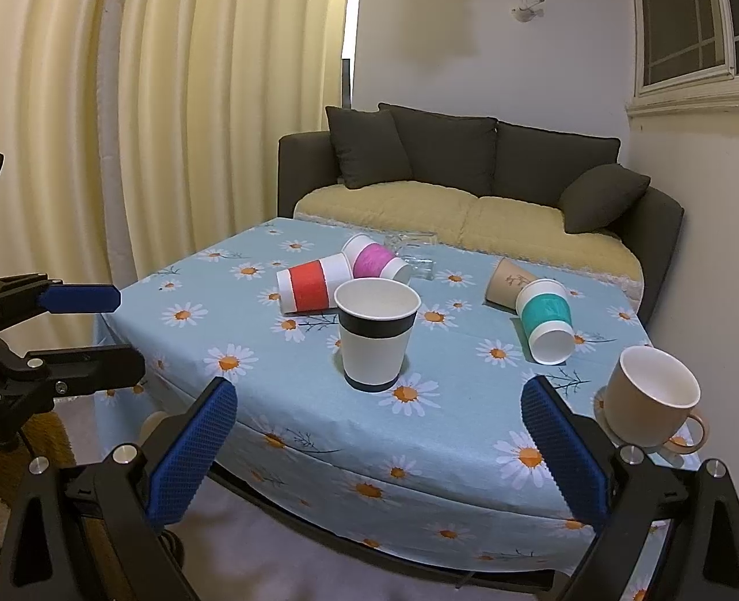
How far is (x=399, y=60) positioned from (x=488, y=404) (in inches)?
66.30

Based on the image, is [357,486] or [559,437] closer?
[559,437]

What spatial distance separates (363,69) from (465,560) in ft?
6.27

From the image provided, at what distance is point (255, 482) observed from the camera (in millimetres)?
430

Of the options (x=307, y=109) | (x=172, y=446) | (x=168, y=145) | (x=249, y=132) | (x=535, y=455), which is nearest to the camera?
(x=172, y=446)

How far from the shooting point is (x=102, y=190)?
685 mm

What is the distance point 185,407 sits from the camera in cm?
38.3

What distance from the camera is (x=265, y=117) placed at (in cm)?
124.0

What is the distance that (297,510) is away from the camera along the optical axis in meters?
0.42

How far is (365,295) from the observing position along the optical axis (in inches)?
12.59

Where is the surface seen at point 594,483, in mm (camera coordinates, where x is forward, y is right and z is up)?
(62, 52, -44)

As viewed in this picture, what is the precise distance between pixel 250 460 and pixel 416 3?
1.88 metres

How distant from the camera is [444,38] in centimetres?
129.8

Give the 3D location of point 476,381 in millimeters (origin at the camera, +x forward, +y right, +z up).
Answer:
(351, 111, -86)

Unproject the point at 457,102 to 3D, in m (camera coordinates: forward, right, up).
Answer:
(1.424, 0.407, 0.918)

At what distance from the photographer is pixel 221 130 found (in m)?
1.03

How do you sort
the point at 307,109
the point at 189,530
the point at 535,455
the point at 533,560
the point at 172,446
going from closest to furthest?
the point at 172,446, the point at 535,455, the point at 533,560, the point at 189,530, the point at 307,109

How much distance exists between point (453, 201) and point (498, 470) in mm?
1060

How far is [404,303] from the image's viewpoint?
12.19 inches

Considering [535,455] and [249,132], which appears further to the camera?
[249,132]

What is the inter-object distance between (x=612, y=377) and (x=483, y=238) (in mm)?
729

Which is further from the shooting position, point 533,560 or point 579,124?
point 579,124

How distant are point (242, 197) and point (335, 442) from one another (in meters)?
1.21
